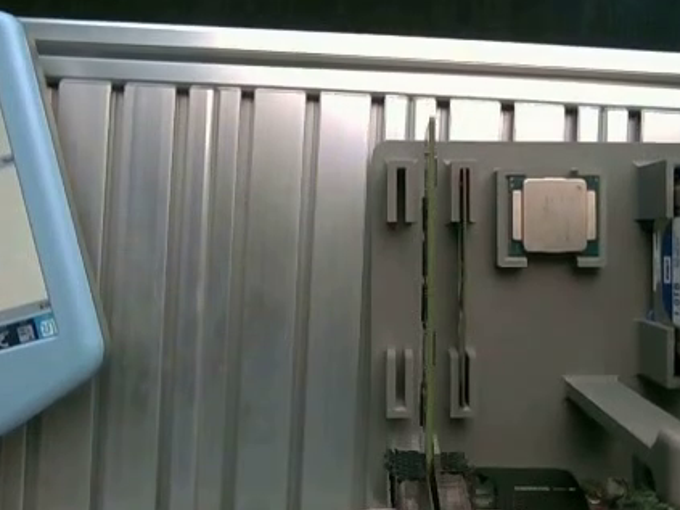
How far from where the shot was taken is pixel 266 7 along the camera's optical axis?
120.9 cm

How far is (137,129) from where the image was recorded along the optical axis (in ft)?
1.29

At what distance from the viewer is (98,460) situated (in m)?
0.40

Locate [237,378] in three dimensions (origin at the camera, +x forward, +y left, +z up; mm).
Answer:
(393, 61, -75)

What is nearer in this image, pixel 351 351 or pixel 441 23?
pixel 351 351

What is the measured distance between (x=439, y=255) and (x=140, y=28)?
0.748ft

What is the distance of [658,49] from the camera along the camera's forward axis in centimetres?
118.5

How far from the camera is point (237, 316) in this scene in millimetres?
393

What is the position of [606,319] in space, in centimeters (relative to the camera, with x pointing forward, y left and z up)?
(37.0, -16.1, -3.9)

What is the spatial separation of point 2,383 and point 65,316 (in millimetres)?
49

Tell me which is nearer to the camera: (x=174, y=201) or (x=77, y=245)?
(x=77, y=245)

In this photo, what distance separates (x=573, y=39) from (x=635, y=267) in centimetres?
97.0

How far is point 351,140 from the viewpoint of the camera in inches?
15.21

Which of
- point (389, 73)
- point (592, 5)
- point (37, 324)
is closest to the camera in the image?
point (37, 324)

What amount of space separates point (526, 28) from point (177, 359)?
105.1 cm

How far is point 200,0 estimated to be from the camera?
47.82 inches

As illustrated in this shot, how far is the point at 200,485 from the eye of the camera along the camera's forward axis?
1.298ft
